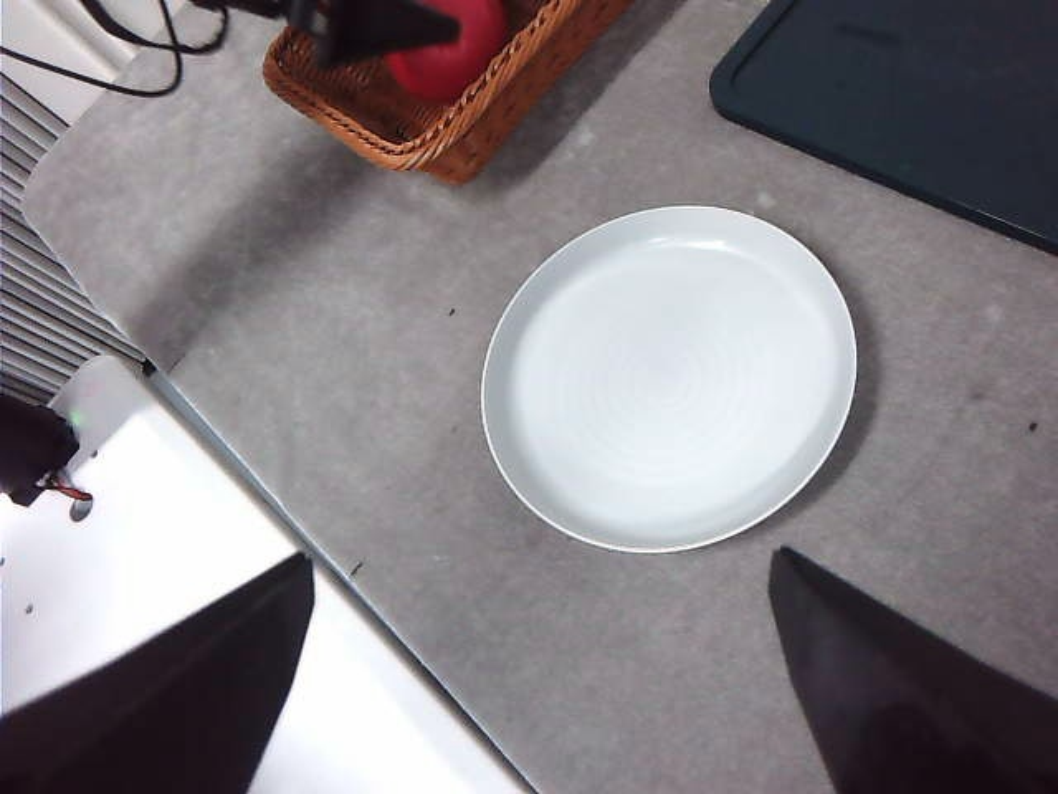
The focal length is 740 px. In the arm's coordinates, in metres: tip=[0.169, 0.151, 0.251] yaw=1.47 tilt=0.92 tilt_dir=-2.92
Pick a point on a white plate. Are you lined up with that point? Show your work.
White plate: pixel (670, 376)
Where the gripper would land if lowered straight down: (753, 708)
Gap right in the picture ≈ -0.020 m
Gap up in the picture ≈ 0.155 m
Picture right, in the arm's axes = (cos(yaw), sin(yaw)) = (cos(1.47), sin(1.47)) = (0.101, 0.995)
Picture up, in the arm's axes = (-sin(yaw), cos(yaw)) = (-0.995, 0.101)
Move = gap right × picture right + gap up × picture up = -0.020 × (0.101, 0.995) + 0.155 × (-0.995, 0.101) = (-0.156, -0.004) m
New position = tip + move = (0.169, 0.151) + (-0.156, -0.004) = (0.013, 0.147) m
Length of the move = √((-0.156)² + (-0.004)²) = 0.156 m
Lined up (within 0.02 m)? 0.156 ≥ 0.02, so no
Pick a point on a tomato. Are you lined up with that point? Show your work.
Tomato: pixel (435, 73)
Where the gripper would land if lowered straight down: (753, 708)
Gap right in the picture ≈ -0.139 m
Gap up in the picture ≈ 0.364 m
Picture right, in the arm's axes = (cos(yaw), sin(yaw)) = (cos(1.47), sin(1.47)) = (0.101, 0.995)
Picture up, in the arm's axes = (-sin(yaw), cos(yaw)) = (-0.995, 0.101)
Move = gap right × picture right + gap up × picture up = -0.139 × (0.101, 0.995) + 0.364 × (-0.995, 0.101) = (-0.376, -0.102) m
New position = tip + move = (0.169, 0.151) + (-0.376, -0.102) = (-0.207, 0.049) m
Length of the move = √((-0.376)² + (-0.102)²) = 0.390 m
Lined up (within 0.02 m)? 0.390 ≥ 0.02, so no
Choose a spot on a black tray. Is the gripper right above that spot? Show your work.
Black tray: pixel (928, 98)
Where the gripper would land if lowered straight down: (753, 708)
Gap right in the picture ≈ 0.126 m
Gap up in the picture ≈ 0.285 m
Picture right, in the arm's axes = (cos(yaw), sin(yaw)) = (cos(1.47), sin(1.47)) = (0.101, 0.995)
Picture up, in the arm's axes = (-sin(yaw), cos(yaw)) = (-0.995, 0.101)
Move = gap right × picture right + gap up × picture up = 0.126 × (0.101, 0.995) + 0.285 × (-0.995, 0.101) = (-0.271, 0.154) m
New position = tip + move = (0.169, 0.151) + (-0.271, 0.154) = (-0.102, 0.305) m
Length of the move = √((-0.271)² + 0.154²) = 0.312 m
Lined up (within 0.02 m)? 0.312 ≥ 0.02, so no
